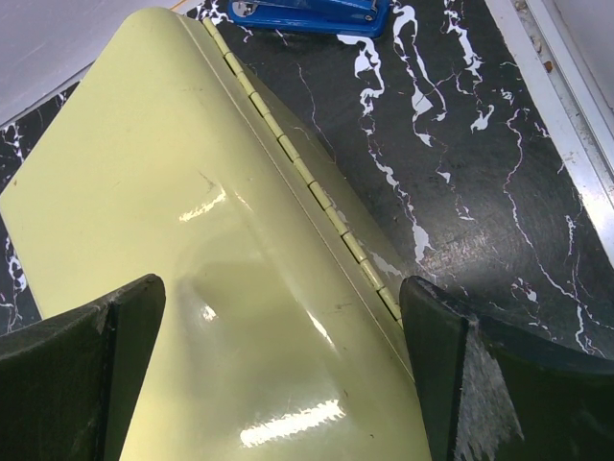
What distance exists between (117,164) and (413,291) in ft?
0.428

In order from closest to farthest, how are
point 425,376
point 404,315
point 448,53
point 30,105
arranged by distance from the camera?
point 425,376 → point 404,315 → point 448,53 → point 30,105

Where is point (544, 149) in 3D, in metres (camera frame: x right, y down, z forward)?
(0.170, -0.058, 0.298)

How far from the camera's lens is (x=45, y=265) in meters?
0.200

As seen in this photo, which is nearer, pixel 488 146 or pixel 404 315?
pixel 404 315

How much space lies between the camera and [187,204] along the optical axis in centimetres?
15.6

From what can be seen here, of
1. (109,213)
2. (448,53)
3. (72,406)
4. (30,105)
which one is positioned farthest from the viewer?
(30,105)

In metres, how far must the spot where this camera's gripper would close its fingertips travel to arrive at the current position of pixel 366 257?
0.037

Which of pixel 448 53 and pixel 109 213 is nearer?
pixel 109 213

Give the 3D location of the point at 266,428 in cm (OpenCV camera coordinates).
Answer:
(-1.4, 6.7, 14.0)

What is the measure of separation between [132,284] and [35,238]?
0.113 metres

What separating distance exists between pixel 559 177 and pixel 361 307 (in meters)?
0.230

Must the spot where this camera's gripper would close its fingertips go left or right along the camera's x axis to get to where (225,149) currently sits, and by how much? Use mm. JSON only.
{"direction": "left", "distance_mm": 20}

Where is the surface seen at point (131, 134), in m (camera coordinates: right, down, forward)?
(-0.072, -0.039, 0.171)

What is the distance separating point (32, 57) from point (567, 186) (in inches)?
20.78

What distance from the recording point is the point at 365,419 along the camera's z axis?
0.416 feet

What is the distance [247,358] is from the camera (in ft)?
0.466

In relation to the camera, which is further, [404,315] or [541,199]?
[541,199]

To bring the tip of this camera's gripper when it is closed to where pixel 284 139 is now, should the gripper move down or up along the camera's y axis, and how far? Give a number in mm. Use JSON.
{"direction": "up", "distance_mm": 56}

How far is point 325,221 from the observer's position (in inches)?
6.25

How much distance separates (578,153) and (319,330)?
260 millimetres

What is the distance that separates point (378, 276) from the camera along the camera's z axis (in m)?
0.159

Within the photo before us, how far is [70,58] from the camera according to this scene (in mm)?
456

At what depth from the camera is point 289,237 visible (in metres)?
0.142

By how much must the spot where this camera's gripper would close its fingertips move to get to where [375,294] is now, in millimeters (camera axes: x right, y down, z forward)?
(35, 4, 4)

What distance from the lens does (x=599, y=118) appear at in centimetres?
29.3

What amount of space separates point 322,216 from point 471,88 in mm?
225
